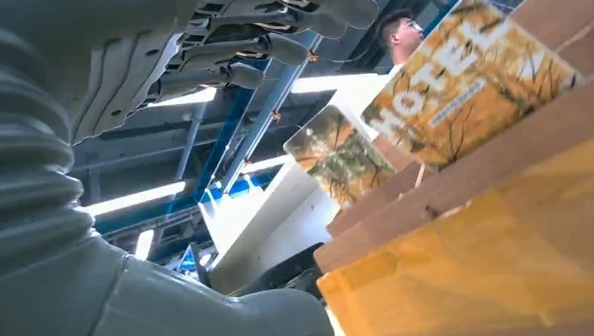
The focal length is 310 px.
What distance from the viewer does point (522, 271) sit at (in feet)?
0.333

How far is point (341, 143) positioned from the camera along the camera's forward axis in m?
0.171

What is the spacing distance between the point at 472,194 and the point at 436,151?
0.80 inches

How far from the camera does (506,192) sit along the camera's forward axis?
10.1 centimetres

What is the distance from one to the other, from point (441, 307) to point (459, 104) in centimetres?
8.7

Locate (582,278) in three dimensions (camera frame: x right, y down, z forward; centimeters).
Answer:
(8.5, 3.3, 8.9)

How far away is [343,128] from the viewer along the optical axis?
0.164 metres

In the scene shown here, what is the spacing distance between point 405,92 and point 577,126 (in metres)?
0.048

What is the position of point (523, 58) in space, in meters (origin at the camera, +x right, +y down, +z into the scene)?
(0.064, -0.031, 0.085)

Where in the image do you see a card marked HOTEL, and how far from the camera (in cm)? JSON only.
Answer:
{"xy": [460, 82], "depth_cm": 9.6}

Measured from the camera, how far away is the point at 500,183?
0.333 feet

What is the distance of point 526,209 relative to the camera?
9.7 cm

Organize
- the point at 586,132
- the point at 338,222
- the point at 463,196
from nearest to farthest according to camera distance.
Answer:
the point at 586,132 → the point at 463,196 → the point at 338,222

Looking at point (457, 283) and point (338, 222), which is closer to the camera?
point (457, 283)

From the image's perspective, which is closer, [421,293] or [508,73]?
[508,73]

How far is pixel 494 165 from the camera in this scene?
0.102 meters

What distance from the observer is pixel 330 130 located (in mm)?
169
